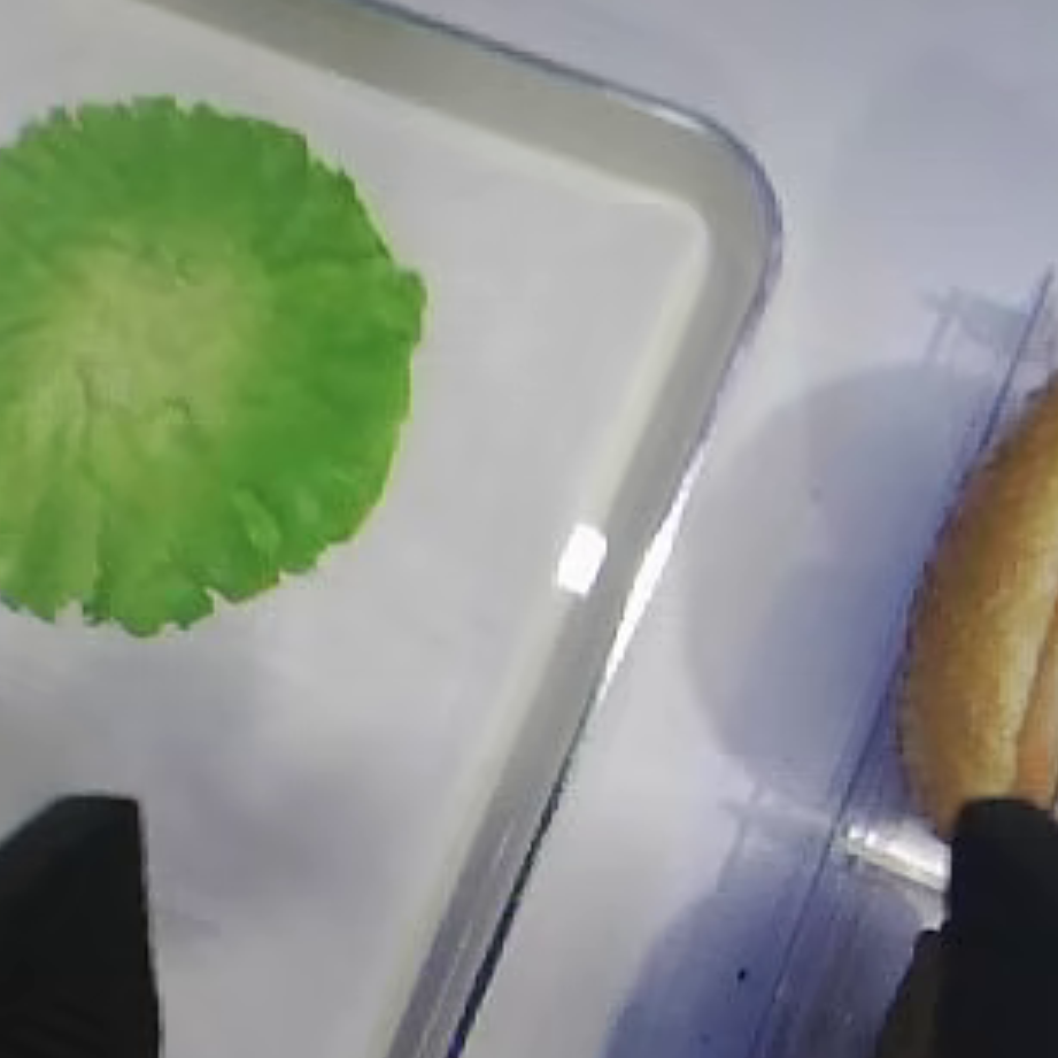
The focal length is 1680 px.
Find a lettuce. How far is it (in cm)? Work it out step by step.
Pixel: (149, 315)
Opposite edges: (100, 623), (182, 109)
Apparent span = sqrt((182 - 100)^2 + (623 - 109)^2) = 520 px
Physical span ≈ 11.4 cm
Distance = focal length * physical span / apparent span = 1680 * 11.4 / 520 = 36.8 cm
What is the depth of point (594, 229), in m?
0.361
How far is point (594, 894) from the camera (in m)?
0.342
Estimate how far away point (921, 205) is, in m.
0.357
